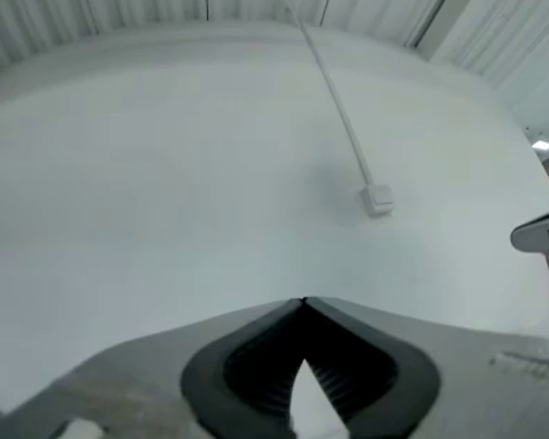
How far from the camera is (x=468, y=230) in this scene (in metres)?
0.627

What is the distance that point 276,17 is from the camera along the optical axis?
921mm

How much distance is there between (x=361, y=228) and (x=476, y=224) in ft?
1.801

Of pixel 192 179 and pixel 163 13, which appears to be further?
pixel 163 13

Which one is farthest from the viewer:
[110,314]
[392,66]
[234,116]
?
[392,66]

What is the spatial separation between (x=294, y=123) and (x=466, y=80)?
5.369 ft

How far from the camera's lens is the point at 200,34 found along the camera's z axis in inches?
32.12

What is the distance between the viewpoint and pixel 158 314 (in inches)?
18.36

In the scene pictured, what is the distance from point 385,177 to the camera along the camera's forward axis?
65.3cm

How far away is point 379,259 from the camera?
1.857ft

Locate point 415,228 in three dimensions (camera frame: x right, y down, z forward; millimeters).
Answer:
(456, 41, 608)

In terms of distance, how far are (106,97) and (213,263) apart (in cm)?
77.4

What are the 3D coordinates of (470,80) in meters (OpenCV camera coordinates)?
(1.590, -1.076, 1.070)

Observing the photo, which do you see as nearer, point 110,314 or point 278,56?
point 110,314

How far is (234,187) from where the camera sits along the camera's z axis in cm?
58.5

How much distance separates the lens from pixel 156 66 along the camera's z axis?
2.332ft

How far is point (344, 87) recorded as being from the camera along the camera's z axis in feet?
2.544

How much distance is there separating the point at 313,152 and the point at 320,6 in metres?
1.028

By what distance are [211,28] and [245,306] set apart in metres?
1.281

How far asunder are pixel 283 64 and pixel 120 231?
894 millimetres

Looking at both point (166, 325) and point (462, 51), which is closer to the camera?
point (166, 325)

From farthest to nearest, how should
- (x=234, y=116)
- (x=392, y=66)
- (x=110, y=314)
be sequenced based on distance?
(x=392, y=66) → (x=234, y=116) → (x=110, y=314)

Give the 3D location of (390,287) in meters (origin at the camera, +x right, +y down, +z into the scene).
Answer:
(0.320, 0.200, 0.543)
